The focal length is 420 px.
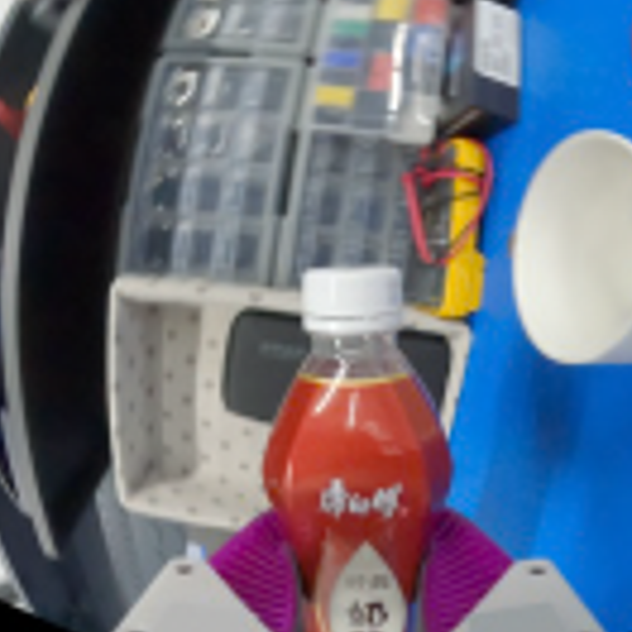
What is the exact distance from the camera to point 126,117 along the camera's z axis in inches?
19.68

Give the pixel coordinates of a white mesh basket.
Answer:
(203, 375)

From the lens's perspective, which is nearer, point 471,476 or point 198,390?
point 471,476

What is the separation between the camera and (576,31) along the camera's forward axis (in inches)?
8.52

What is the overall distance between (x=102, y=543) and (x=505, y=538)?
79.3cm

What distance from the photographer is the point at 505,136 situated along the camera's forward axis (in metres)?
0.346

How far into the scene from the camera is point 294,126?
43.7cm

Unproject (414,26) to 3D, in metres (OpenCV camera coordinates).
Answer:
(0.096, -0.314, 0.361)

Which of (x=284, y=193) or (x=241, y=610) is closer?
(x=241, y=610)

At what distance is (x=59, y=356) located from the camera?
0.417 meters

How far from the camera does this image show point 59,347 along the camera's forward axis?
41.5 centimetres

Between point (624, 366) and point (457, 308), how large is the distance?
7.52 inches

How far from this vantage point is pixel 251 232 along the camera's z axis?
454 mm

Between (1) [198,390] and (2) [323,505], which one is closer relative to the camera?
(2) [323,505]

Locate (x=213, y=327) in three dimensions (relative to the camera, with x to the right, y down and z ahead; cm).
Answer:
(-11.2, 1.2, 44.5)

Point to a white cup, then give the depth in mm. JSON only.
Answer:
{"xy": [615, 256], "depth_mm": 157}

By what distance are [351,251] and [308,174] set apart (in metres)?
0.099

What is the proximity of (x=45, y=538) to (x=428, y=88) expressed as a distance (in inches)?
25.68

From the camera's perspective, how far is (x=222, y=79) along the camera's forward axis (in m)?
0.419
